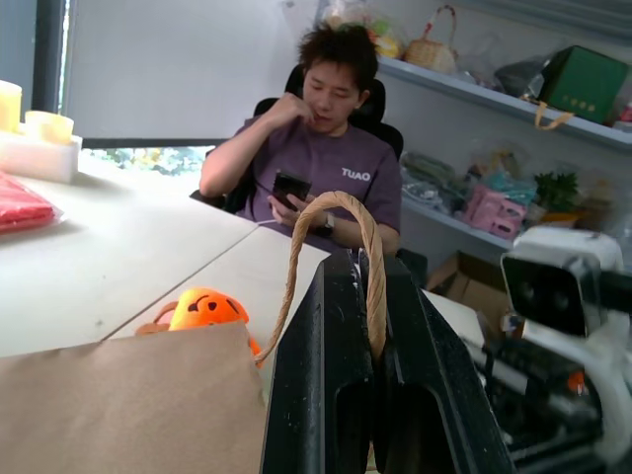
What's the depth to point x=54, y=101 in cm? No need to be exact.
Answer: 84 centimetres
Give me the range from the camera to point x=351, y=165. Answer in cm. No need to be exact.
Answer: 104 centimetres
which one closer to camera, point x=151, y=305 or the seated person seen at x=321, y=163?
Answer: Point x=151, y=305
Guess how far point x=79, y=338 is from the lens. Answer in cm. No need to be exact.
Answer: 32 centimetres
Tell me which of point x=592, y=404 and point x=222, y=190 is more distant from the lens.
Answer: Point x=222, y=190
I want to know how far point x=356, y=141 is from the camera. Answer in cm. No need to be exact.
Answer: 106 centimetres
